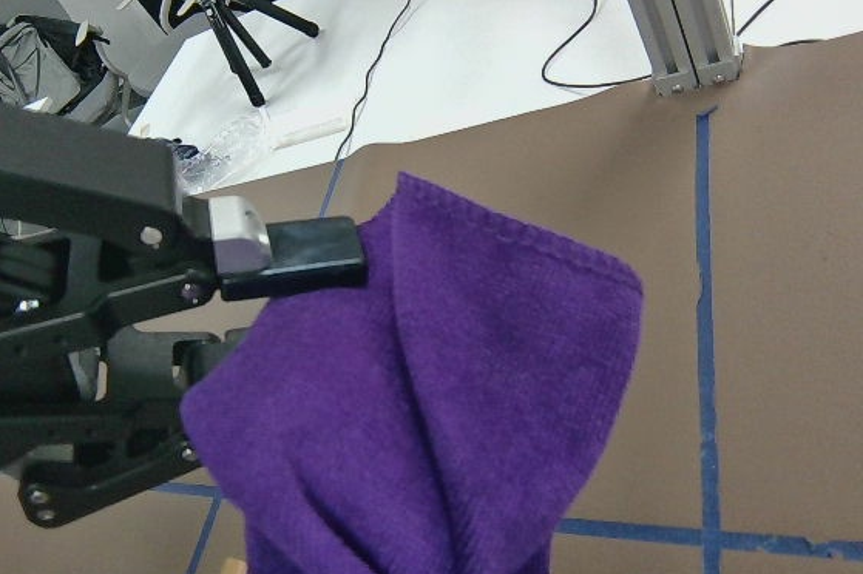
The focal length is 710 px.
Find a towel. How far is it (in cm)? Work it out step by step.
Pixel: (402, 429)
Edges: (228, 360), (582, 484)
Size in pixels = √((582 − 228)² + (484 − 360)²) = 375 px
Real size ≈ 10.0 cm
Distance from the camera = focal length × real size ÷ size in pixels = 710 × 10.0 ÷ 375 = 18.9 cm
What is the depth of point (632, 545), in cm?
42.8
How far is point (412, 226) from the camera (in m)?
0.210
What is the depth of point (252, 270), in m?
0.207
